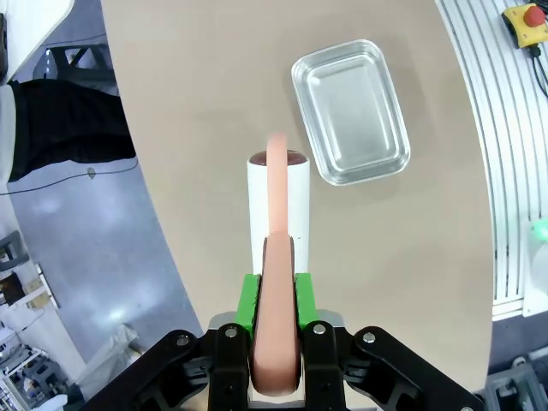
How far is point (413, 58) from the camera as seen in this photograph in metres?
0.383

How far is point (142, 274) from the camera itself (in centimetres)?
197.3

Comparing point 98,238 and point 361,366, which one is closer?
point 361,366

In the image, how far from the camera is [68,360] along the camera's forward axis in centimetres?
268.6

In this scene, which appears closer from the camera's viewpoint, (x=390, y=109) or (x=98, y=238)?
(x=390, y=109)

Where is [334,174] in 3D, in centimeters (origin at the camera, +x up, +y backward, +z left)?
(5.0, -42.2, -8.5)

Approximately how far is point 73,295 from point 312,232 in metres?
2.759

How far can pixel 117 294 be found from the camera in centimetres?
211.9

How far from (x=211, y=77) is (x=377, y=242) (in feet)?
1.270

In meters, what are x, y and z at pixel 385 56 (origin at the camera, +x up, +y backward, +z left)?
(0.224, -0.396, -0.164)

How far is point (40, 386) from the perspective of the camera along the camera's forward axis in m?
2.436

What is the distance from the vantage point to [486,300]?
43.7 centimetres

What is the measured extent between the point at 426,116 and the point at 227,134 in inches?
12.53

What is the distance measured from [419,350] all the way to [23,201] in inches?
128.00

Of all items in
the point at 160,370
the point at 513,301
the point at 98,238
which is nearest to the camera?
the point at 160,370

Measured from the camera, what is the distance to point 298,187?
0.193m

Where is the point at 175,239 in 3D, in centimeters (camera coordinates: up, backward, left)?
(-5.8, -60.2, 19.6)

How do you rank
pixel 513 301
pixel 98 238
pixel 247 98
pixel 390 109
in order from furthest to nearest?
pixel 98 238
pixel 513 301
pixel 247 98
pixel 390 109

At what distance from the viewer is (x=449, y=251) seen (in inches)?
17.34

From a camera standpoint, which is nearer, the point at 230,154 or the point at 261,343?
the point at 261,343

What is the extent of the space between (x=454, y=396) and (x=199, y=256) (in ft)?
1.847

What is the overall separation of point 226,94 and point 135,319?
2170 mm

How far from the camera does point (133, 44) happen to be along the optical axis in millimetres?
515
